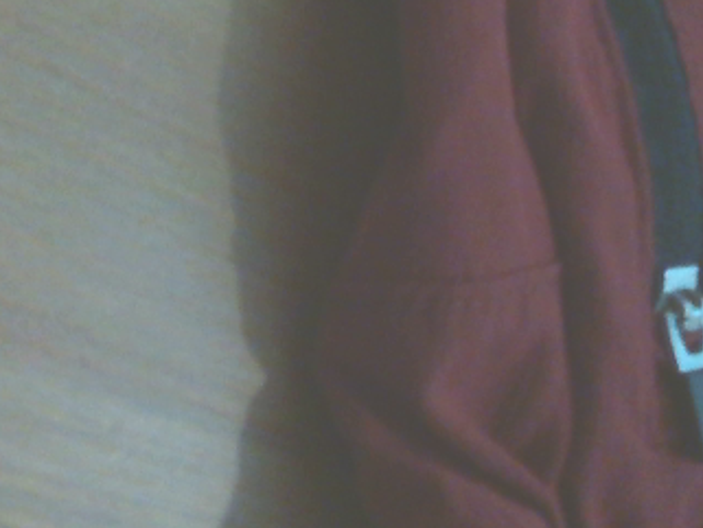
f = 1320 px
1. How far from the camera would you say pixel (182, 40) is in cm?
Around 13 centimetres
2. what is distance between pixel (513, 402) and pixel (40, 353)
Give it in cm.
Around 5 centimetres
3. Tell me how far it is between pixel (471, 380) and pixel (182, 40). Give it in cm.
Around 4 centimetres
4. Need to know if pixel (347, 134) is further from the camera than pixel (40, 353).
Yes
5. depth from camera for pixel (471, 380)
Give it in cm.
Around 13 centimetres
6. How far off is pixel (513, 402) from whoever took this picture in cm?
Around 13 centimetres
